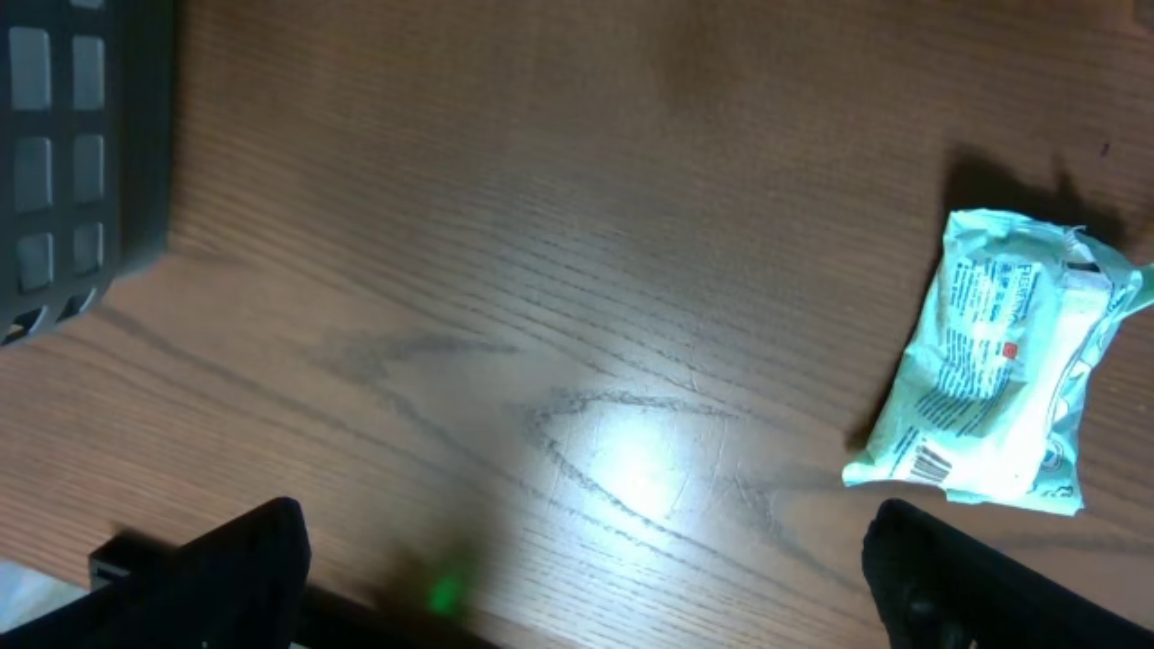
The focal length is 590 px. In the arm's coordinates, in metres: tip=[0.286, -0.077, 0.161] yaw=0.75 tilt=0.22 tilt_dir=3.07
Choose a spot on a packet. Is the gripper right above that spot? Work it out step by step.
Packet: pixel (1035, 289)
Spot straight below the gripper: (638, 288)
Error right in the picture ≈ 0.139 m
Error up in the picture ≈ 0.016 m
Picture right, in the arm's axes = (cos(yaw), sin(yaw)) = (cos(0.75), sin(0.75)) = (0.732, 0.682)
Picture up, in the arm's axes = (-sin(yaw), cos(yaw)) = (-0.682, 0.732)
Move = error right × picture right + error up × picture up = 0.139 × (0.732, 0.682) + 0.016 × (-0.682, 0.732) = (0.091, 0.107) m
Goal = tip + move = (0.286, -0.077) + (0.091, 0.107) = (0.377, 0.030) m
Distance to move = √(0.091² + 0.107²) = 0.140 m
Lined up (within 0.02 m)? 0.140 ≥ 0.02, so no
